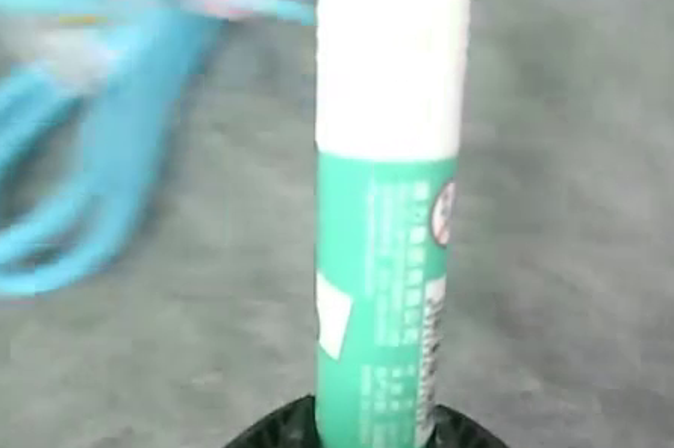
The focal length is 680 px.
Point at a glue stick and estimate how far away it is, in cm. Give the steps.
Pixel: (376, 242)
Edge pixels: (316, 247), (446, 253)
Apparent size = √((446 - 316)² + (253 - 247)²) = 130 px
True size ≈ 2.1 cm
Depth = focal length × true size / apparent size = 680 × 2.1 / 130 = 11.0 cm
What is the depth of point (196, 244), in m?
0.175
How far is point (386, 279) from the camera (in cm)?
10.7
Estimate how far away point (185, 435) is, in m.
0.184
